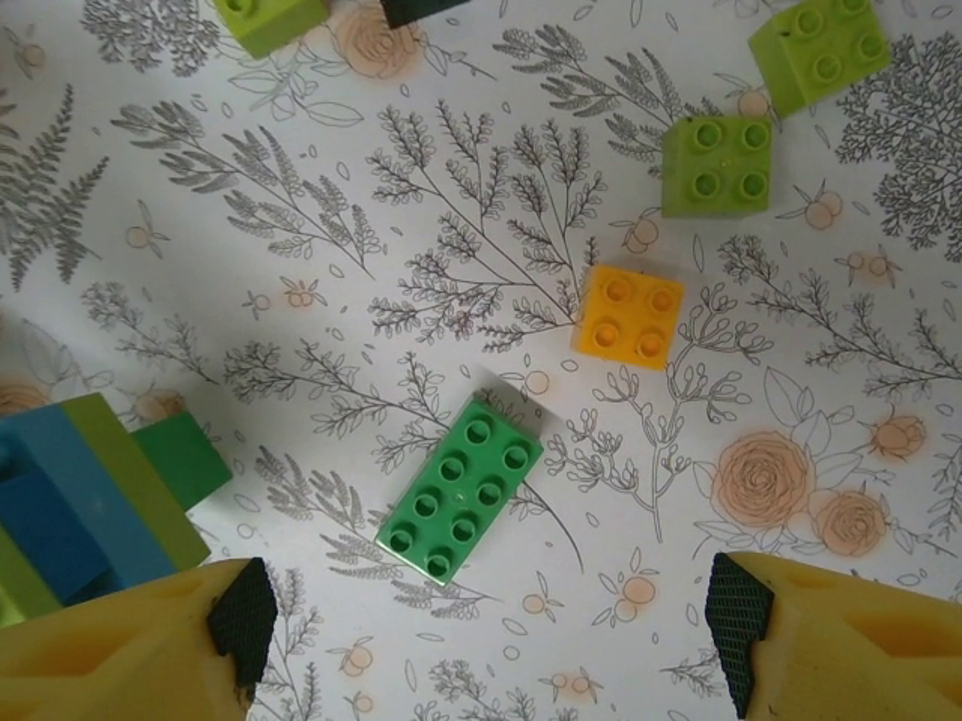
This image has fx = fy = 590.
What's the grasp width for the dark green two-by-four brick located at [462, 488]? 0.032 m.
Check the length of the dark green two-by-four brick located at [462, 488]. 0.063 m.
I need the width of the orange brick located at [629, 316]. 0.033 m.
